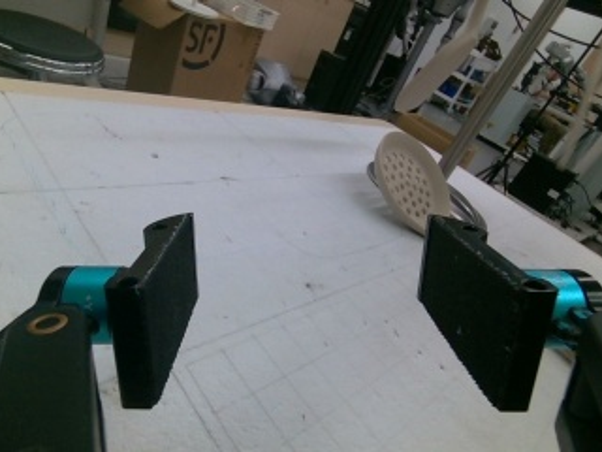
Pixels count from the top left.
Which is closer to where the photo was taken from, the skimmer @ 411,176 or the spot at 151,144? spot at 151,144
How far does the camera sit from the spot at 444,426 (mm)? Digits only. 206
Quick one: depth of the spot at 239,153 (mm)? Digits only. 372
What distance is the spot at 149,196 from the camera at (mm)? Digits only. 259
I want the one farther from the camera, the spot at 589,415 or the spot at 554,379. spot at 554,379
how far away is the spot at 42,272 from the camera in this shot
Answer in mm. Digits only. 176
What's the 3D distance the skimmer @ 411,176 to the spot at 42,272 (mm)? Digits only. 333
Give the 3D distance separating the spot at 149,196 and the spot at 239,153. Answer in mm. Digits only. 129
